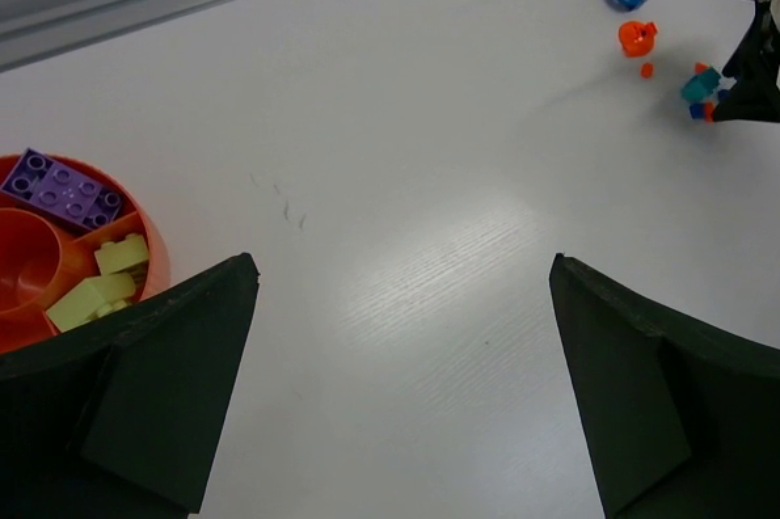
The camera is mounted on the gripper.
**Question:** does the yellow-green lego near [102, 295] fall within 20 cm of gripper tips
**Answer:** no

